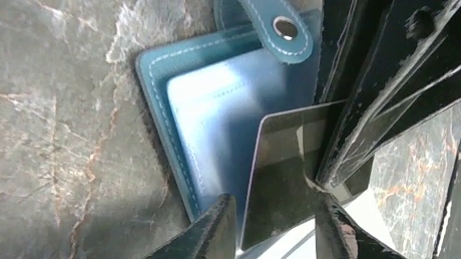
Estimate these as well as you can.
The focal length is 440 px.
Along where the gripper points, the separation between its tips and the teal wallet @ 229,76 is 4 cm.
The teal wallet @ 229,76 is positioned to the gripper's left.
